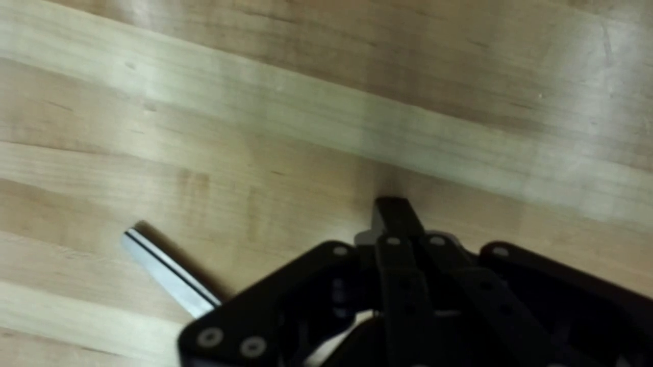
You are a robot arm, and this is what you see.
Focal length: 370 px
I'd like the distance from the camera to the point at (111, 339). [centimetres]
18.9
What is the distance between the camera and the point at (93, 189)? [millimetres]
169
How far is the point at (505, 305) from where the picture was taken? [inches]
3.5
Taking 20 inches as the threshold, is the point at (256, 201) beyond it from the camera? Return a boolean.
false
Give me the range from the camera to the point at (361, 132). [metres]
0.162
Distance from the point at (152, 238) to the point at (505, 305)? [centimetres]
15.0
